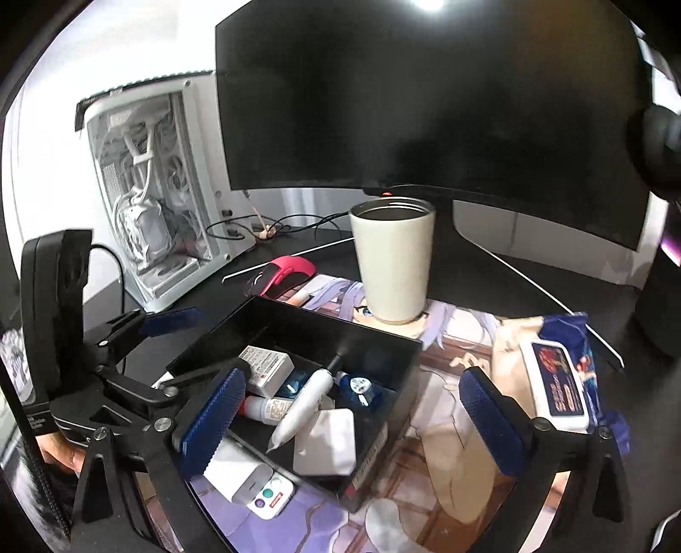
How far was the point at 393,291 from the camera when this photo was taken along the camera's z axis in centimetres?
26.4

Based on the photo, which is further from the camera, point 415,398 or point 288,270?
point 288,270

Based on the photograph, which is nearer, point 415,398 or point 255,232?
point 415,398

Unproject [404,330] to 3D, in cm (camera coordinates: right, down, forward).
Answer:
(5.9, 3.8, 29.0)

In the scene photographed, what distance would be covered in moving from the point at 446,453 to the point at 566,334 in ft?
0.522

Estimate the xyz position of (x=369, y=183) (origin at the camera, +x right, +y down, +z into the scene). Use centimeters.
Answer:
(2.0, -13.4, 28.9)

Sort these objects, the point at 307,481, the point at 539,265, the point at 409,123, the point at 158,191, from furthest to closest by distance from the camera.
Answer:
the point at 158,191, the point at 539,265, the point at 409,123, the point at 307,481

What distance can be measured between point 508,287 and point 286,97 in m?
0.410

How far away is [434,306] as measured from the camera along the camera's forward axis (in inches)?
12.50

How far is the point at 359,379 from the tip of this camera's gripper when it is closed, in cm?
9.7

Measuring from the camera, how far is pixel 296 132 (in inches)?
11.53

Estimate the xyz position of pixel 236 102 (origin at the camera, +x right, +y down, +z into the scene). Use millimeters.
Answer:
(-187, -312, 303)

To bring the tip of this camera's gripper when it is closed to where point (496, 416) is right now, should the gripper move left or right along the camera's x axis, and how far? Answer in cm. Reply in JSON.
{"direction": "right", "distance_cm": 4.9}

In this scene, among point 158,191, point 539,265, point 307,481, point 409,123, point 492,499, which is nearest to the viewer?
point 307,481

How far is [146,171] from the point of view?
0.295 metres

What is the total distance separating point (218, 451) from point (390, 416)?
0.132 m

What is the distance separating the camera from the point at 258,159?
1.146ft

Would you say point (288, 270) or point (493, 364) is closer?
point (493, 364)

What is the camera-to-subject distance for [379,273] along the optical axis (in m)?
0.256

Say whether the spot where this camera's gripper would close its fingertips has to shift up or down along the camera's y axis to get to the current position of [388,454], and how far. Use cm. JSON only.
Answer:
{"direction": "down", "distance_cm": 8.0}

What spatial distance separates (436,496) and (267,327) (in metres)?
0.228

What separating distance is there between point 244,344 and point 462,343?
231mm

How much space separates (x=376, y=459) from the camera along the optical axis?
0.137m

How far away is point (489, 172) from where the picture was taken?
0.212m

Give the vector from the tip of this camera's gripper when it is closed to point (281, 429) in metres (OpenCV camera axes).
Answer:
(-0.053, 0.061, 0.039)

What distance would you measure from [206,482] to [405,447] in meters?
0.173

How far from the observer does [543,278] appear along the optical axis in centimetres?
33.9
